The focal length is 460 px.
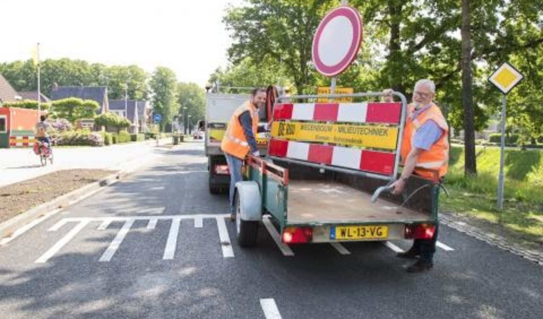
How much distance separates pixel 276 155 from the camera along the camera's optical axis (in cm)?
729

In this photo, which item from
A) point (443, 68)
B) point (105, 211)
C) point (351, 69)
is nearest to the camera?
point (105, 211)

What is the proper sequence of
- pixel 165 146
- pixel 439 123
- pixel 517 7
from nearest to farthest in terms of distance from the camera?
pixel 439 123, pixel 517 7, pixel 165 146

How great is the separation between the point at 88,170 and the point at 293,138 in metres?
11.0

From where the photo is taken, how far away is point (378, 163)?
5465 mm

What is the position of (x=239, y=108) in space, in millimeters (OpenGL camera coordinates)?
(-473, 764, -6910)

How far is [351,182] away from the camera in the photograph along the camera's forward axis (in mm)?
7309

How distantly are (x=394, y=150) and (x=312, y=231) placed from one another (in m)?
1.40

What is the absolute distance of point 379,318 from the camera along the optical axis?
3.99 meters

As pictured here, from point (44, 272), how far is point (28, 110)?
3643 cm

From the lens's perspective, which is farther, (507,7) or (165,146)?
(165,146)

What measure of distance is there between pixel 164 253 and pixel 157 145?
38749 mm

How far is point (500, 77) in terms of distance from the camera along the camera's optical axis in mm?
9188

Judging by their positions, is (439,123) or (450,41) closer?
(439,123)

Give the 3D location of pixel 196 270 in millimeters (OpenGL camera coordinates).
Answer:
(-851, -1258, -5262)

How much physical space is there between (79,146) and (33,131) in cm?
382

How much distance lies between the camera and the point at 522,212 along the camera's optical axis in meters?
8.95

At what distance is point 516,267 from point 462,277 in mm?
868

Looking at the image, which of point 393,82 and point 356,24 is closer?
point 356,24

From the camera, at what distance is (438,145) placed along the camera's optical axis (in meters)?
5.05

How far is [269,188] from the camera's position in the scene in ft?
17.7

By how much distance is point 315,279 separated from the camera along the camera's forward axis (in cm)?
500

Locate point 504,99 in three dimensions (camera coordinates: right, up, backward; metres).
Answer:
(4.60, 1.19, -9.16)
